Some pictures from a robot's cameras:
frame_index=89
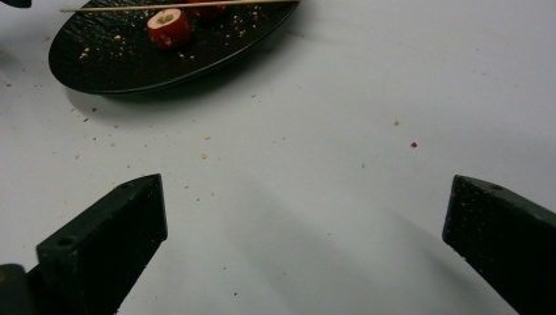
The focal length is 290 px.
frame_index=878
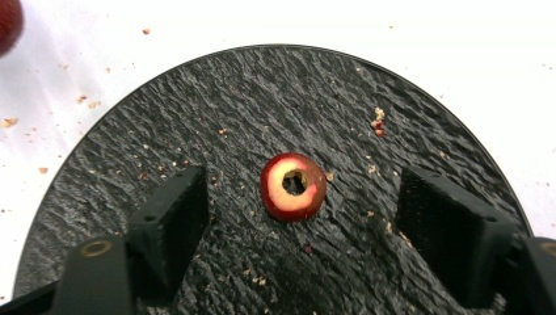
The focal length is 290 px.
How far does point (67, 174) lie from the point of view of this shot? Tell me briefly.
0.127 metres or so.

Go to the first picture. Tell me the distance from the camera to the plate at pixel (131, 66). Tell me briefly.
Roughly 0.201 metres.

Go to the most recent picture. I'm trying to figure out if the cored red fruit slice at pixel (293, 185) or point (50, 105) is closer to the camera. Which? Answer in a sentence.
That's the cored red fruit slice at pixel (293, 185).

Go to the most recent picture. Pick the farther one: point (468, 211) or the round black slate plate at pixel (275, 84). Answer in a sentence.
The round black slate plate at pixel (275, 84), it's more distant.

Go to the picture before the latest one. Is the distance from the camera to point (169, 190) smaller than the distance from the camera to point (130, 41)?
Yes

